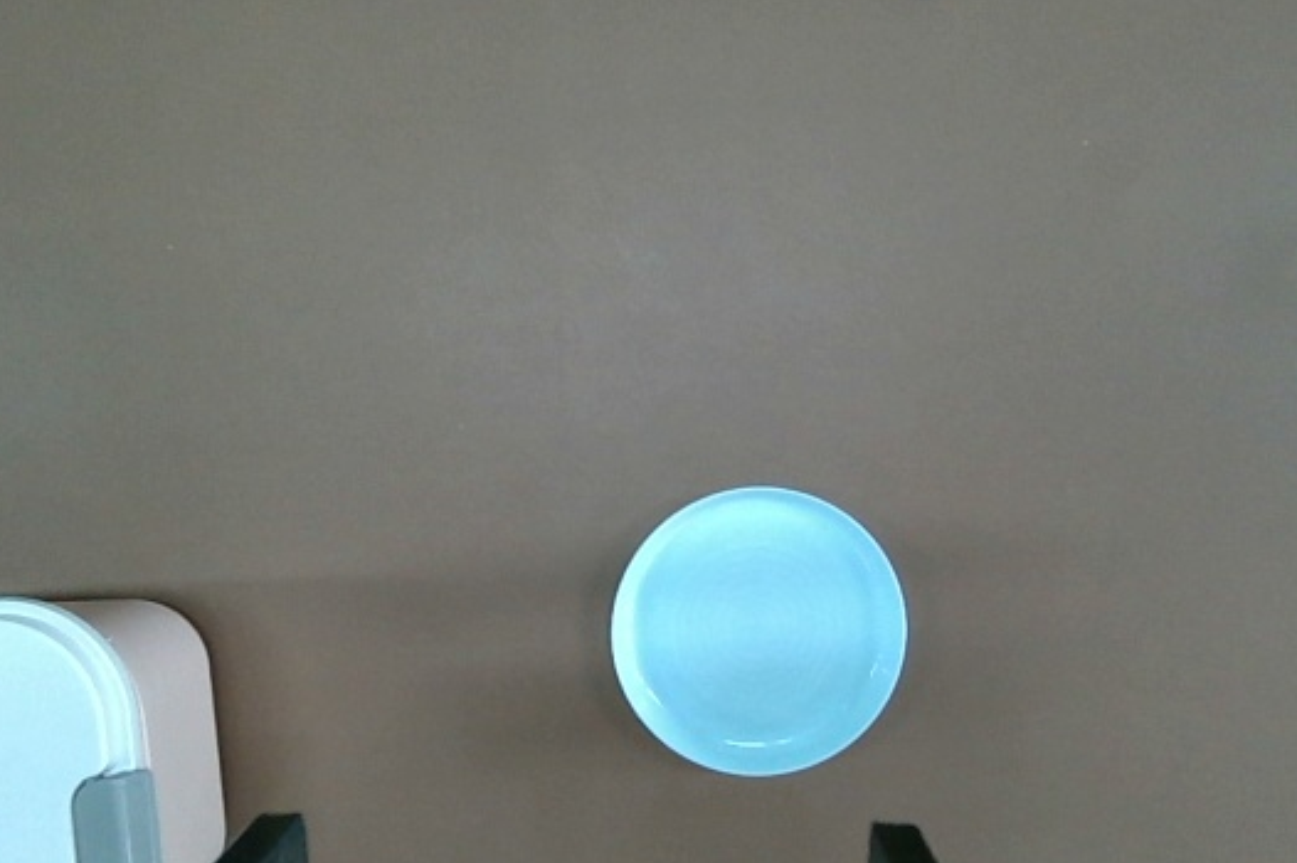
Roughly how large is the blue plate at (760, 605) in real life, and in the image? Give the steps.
Physical span ≈ 18.4 cm
Edges: (612, 632), (906, 632)
Span in pixels = 906 − 612 = 294 px
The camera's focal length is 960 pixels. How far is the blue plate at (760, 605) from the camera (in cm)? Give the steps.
Distance from the camera = focal length × physical span ÷ span in pixels = 960 × 18.4 ÷ 294 = 60.1 cm
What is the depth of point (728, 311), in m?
0.60
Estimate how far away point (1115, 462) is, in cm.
60.5
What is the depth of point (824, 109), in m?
0.58
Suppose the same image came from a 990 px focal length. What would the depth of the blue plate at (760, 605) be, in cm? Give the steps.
Distance from the camera = focal length × physical span ÷ span in pixels = 990 × 18.4 ÷ 294 = 62.0 cm
